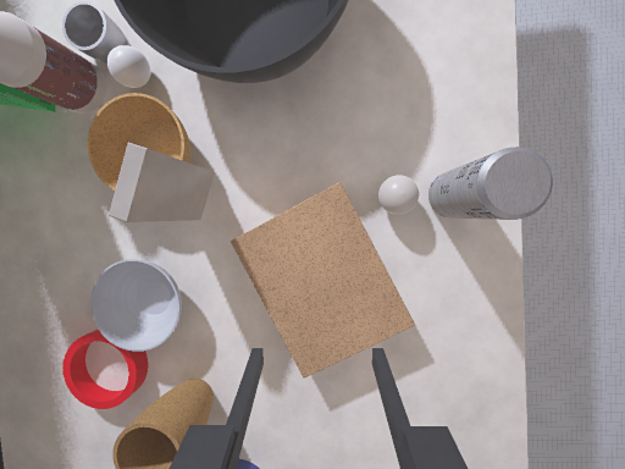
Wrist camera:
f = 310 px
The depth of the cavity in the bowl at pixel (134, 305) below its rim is 3.7 centimetres.
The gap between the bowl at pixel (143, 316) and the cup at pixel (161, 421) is 5.2 centimetres.
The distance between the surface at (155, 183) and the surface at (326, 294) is 19.9 centimetres.
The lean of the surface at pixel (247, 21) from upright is 90 degrees.
